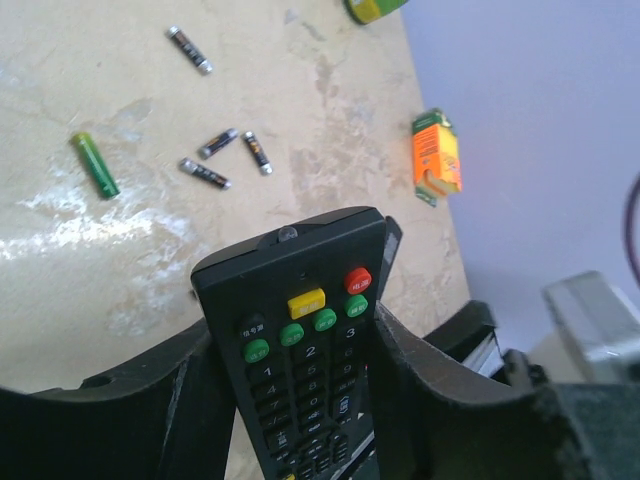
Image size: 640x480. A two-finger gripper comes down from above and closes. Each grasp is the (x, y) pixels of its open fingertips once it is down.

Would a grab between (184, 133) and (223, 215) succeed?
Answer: No

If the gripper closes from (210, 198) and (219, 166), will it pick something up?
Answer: Yes

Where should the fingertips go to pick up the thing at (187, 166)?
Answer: [[173, 159], [231, 190]]

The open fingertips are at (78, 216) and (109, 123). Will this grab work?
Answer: No

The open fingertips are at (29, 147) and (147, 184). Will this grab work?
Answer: No

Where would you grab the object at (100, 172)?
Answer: [[70, 174], [116, 161]]

